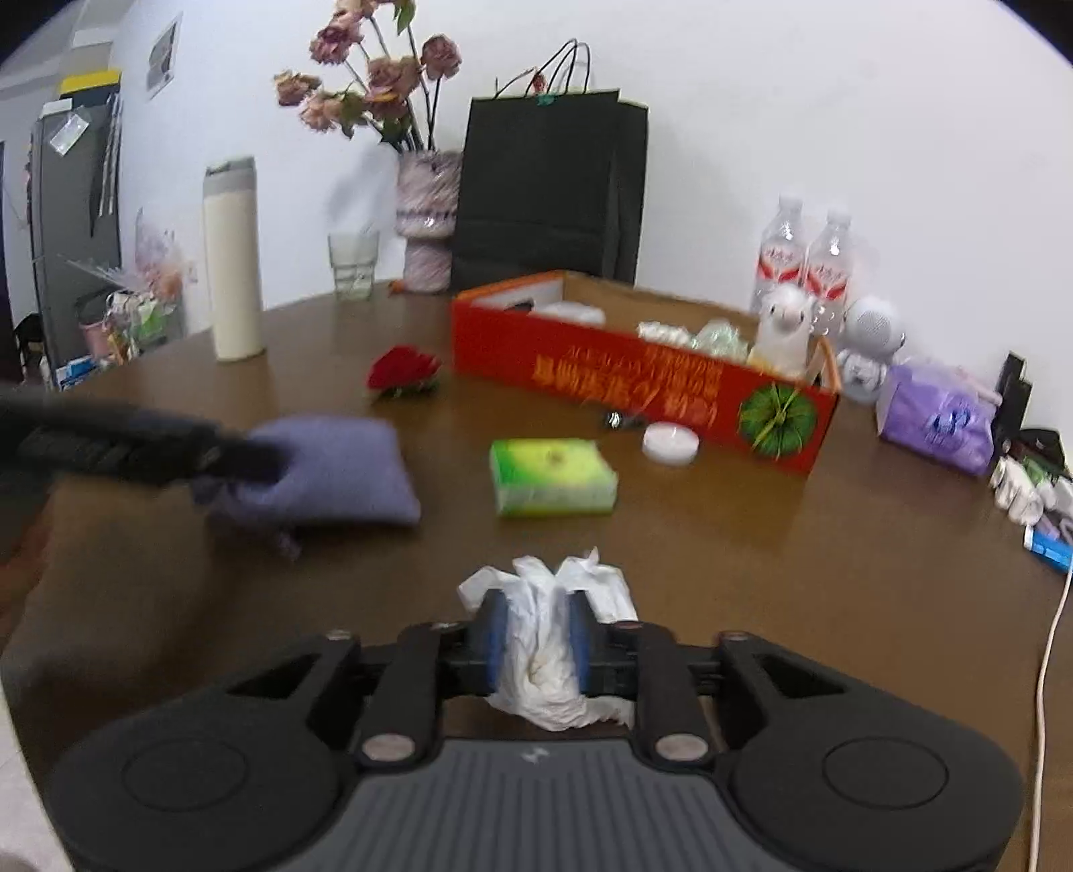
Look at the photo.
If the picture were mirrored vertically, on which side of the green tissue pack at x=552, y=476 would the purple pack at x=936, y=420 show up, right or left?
right

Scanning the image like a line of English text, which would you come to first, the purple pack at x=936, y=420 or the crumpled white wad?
the crumpled white wad

